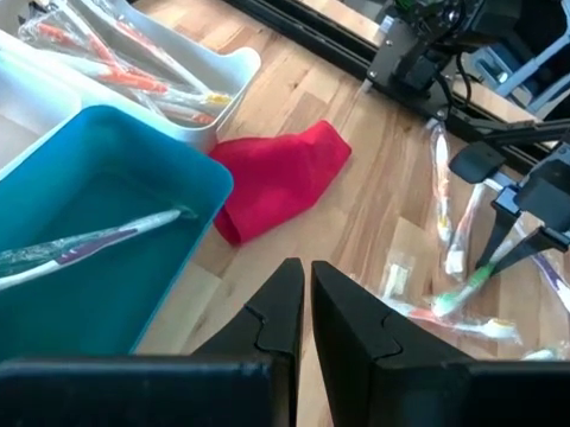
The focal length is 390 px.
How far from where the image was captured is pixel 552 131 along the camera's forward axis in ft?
1.656

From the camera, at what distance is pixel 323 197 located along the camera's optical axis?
0.404 meters

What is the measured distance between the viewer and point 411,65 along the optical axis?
517 millimetres

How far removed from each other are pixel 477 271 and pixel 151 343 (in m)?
0.335

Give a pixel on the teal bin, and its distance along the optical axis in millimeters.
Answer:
(146, 154), 315 millimeters

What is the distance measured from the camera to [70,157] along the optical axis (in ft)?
0.947

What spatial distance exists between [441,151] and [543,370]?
0.513 metres

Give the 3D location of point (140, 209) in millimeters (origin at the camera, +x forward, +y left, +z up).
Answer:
(326, 124, 4)

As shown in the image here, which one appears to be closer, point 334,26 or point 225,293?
point 225,293

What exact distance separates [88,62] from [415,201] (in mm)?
360

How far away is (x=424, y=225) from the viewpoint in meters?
0.432

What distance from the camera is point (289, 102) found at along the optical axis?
18.55 inches

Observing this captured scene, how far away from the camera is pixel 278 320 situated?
7.0 centimetres

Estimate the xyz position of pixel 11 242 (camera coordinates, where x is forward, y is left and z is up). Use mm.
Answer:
(265, 195, -21)

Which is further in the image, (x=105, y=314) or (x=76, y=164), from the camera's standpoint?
(x=76, y=164)

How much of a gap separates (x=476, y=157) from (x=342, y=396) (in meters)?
0.393

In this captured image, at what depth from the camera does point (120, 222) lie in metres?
0.313

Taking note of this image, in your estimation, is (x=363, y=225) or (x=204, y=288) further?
(x=363, y=225)
